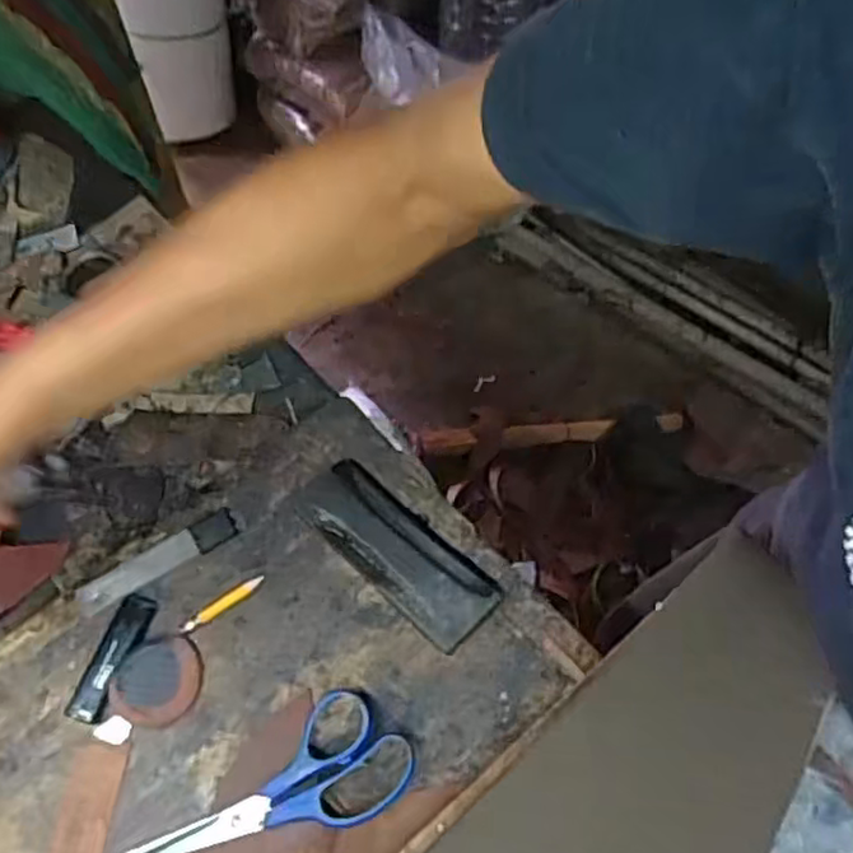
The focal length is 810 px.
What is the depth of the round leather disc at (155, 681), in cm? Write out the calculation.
Edges: (110, 683), (202, 682)
Real size parallel to the image plane ≈ 5.8 cm
Size in pixels = √((202 - 110)² + (683 - 682)²) = 92 px
Distance = focal length · real size / size in pixels = 810 · 5.8 / 92 = 51.1 cm
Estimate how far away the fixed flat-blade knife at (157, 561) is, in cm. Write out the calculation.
Edges: (78, 605), (234, 519)
Real size parallel to the image plane ≈ 12.2 cm
Size in pixels = √((234 - 78)² + (605 - 519)²) = 178 px
Distance = focal length · real size / size in pixels = 810 · 12.2 / 178 = 55.5 cm
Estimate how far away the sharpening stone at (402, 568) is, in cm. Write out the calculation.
Edges: (310, 481), (478, 628)
Real size parallel to the image plane ≈ 15.2 cm
Size in pixels = √((478 - 310)² + (628 - 481)²) = 223 px
Distance = focal length · real size / size in pixels = 810 · 15.2 / 223 = 55.2 cm
